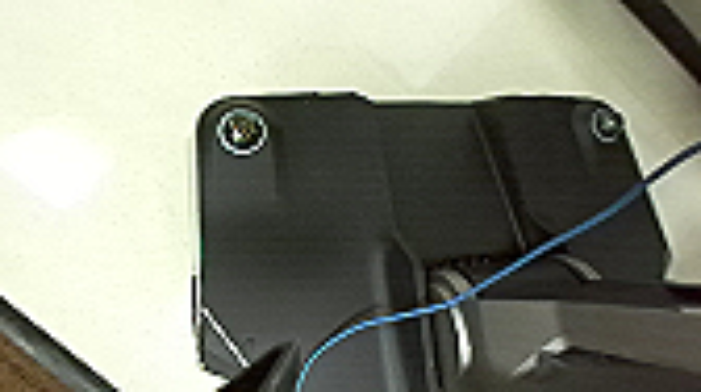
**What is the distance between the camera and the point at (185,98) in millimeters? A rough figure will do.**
Approx. 724mm.

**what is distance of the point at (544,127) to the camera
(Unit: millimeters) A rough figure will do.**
Approx. 568mm.

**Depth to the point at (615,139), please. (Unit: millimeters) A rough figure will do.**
Approx. 589mm.

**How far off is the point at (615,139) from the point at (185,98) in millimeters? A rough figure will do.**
Approx. 747mm.

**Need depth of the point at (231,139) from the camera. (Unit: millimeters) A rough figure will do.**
Approx. 441mm.

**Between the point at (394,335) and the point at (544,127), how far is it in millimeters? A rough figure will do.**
Approx. 389mm.

